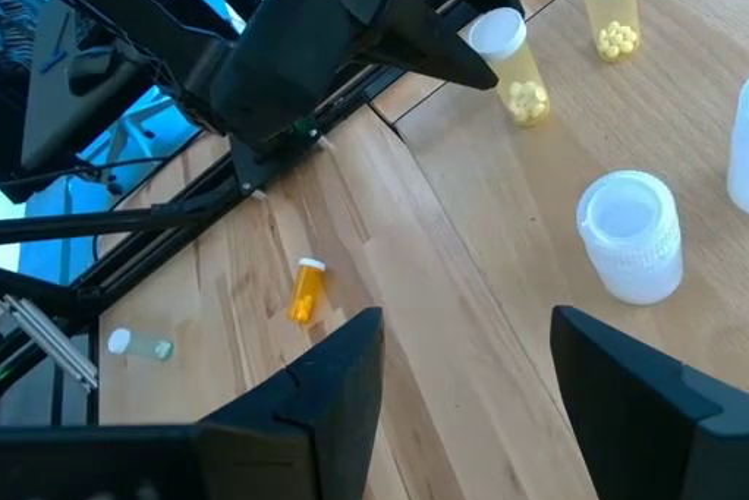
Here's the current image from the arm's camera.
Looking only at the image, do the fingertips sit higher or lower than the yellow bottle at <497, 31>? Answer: lower
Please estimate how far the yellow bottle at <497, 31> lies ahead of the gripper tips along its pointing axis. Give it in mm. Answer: roughly 145 millimeters
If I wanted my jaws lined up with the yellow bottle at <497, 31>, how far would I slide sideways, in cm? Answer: right 2 centimeters
